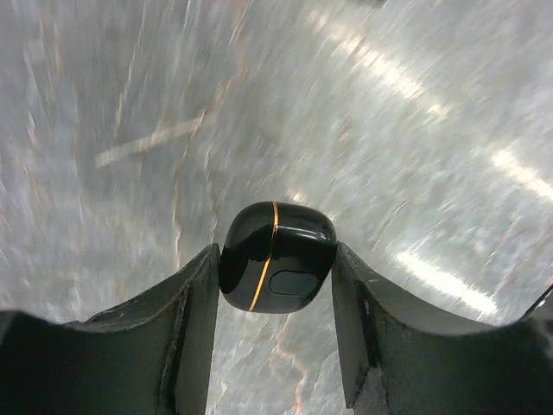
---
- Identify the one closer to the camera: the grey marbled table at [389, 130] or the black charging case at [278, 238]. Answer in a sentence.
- Depth-wise, of the grey marbled table at [389, 130] and the black charging case at [278, 238], the nearer is the black charging case.
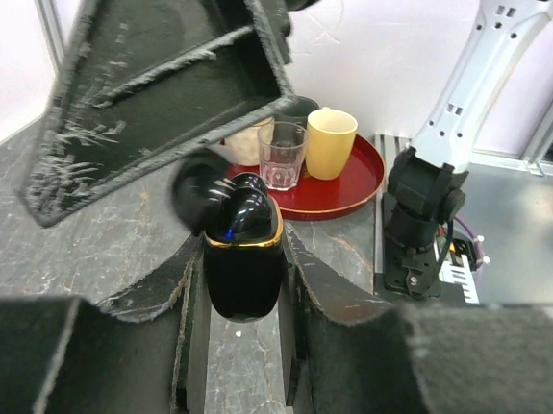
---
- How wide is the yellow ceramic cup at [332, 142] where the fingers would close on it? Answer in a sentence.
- Edge to edge, the yellow ceramic cup at [332, 142] spans 73 millimeters.
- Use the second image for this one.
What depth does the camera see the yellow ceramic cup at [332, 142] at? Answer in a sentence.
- The camera is separated from the yellow ceramic cup at [332, 142] by 599 millimeters.
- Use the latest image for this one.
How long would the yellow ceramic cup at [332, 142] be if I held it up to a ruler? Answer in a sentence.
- Measured end to end, the yellow ceramic cup at [332, 142] is approximately 123 millimeters.
